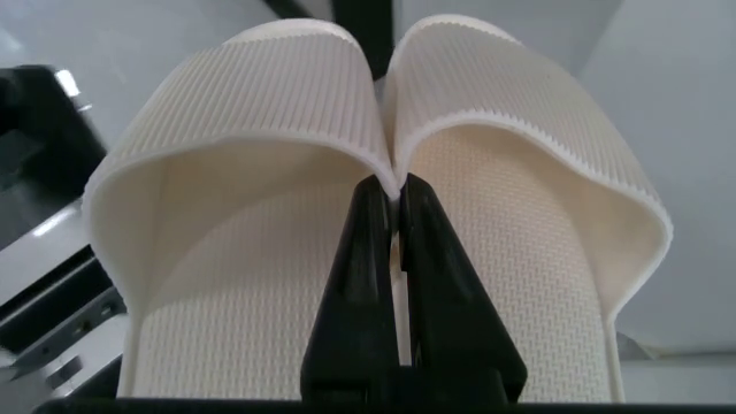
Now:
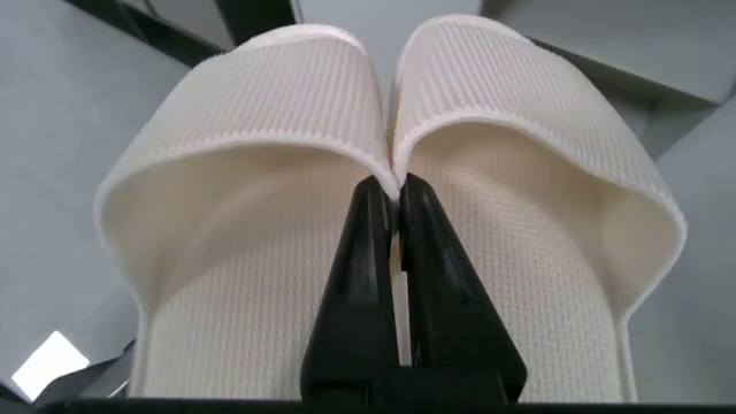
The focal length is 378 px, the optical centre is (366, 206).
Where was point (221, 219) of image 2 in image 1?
[146, 283]
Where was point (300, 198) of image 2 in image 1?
[235, 294]
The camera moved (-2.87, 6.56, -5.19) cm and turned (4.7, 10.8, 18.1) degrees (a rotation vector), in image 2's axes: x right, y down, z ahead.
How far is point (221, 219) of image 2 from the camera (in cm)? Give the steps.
Match in image 1: (146, 283)
Lens distortion: small
Without the rotation = (146, 283) rotated by (-4.7, -10.8, -18.1) degrees = (78, 417)
Shift in y = 417 - 219 = 198 px
Pixels from centre = 417 - 206 = 211 px
Depth = (focal length * move down - pixels from centre * move ahead) / shift = (378 * 6.56 - 211 * (-5.19)) / 198 = (2479.68 - (-1095.09)) / 198 = 3574.77 / 198 = 18.1 cm
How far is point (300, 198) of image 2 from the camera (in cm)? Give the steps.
Match in image 1: (235, 294)
Lens distortion: small
Without the rotation = (235, 294) rotated by (-4.7, -10.8, -18.1) degrees = (189, 389)
Shift in y = 389 - 198 = 191 px
Pixels from centre = 389 - 206 = 183 px
Depth = (focal length * move down - pixels from centre * move ahead) / shift = (378 * 6.56 - 183 * (-5.19)) / 191 = (2479.68 - (-949.77)) / 191 = 3429.45 / 191 = 18.0 cm
